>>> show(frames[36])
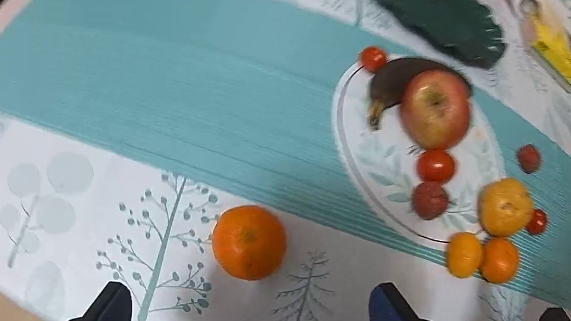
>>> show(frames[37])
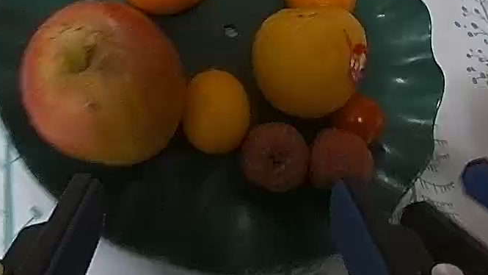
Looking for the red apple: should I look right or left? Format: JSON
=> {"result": "left"}
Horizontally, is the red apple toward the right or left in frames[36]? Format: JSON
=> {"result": "right"}
